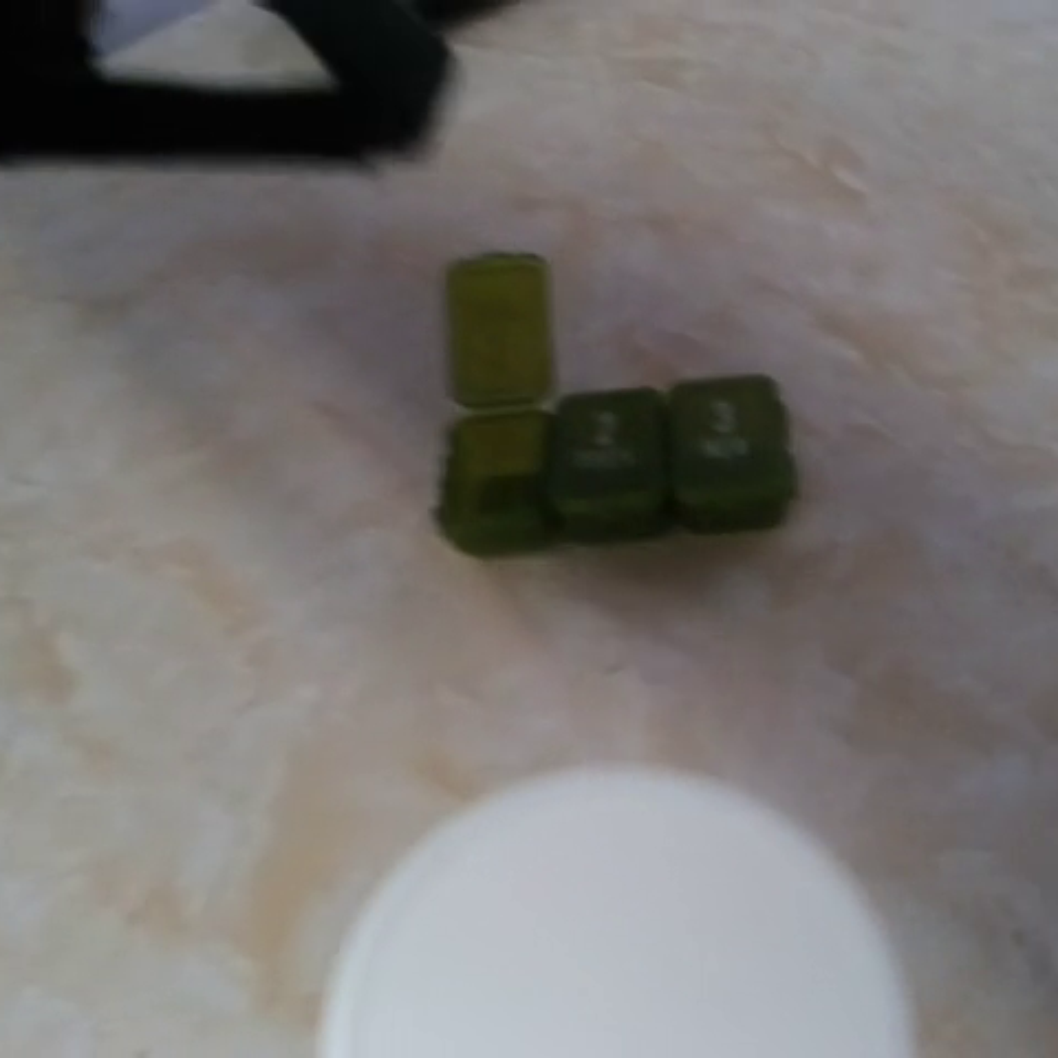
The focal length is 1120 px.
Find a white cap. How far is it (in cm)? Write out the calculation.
Pixel: (598, 913)
Edge pixels: (366, 914), (871, 914)
Apparent size = 871 − 366 = 505 px
Real size ≈ 10.5 cm
Distance = focal length × real size / apparent size = 1120 × 10.5 / 505 = 23.3 cm
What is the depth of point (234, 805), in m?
0.25
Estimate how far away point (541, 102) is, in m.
0.46
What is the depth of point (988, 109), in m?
0.41
